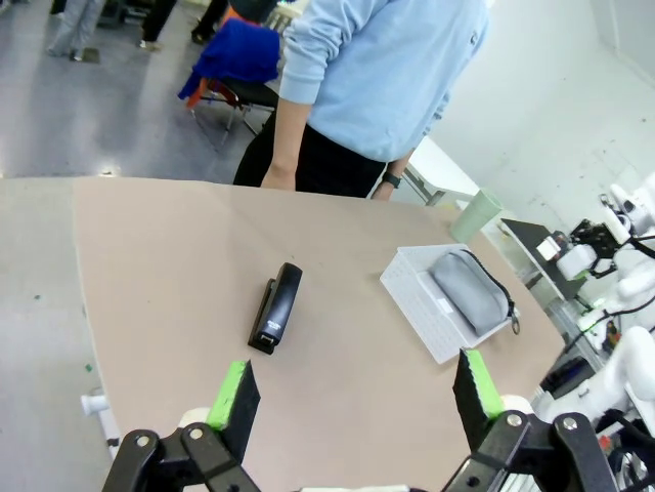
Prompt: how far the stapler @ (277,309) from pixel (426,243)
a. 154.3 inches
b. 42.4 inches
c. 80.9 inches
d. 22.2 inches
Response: d

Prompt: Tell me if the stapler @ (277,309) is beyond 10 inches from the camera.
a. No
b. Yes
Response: b

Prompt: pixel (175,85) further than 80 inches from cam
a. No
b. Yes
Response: b

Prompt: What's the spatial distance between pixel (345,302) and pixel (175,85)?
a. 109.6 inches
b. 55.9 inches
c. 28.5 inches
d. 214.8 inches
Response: a

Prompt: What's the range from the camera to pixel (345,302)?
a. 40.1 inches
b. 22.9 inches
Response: b

